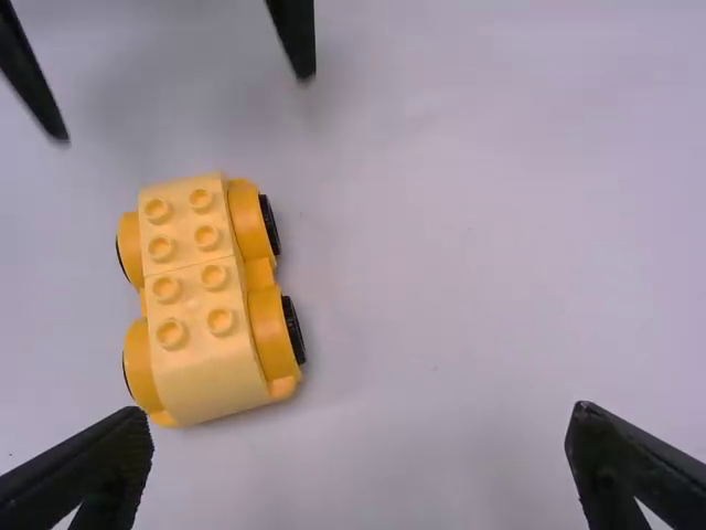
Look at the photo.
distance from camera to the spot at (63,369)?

17.5 cm

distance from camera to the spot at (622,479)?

7.6 cm

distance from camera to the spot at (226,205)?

16.2 cm

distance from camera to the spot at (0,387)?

17.2 cm

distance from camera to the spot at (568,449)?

9.5 cm

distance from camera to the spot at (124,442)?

8.5 cm

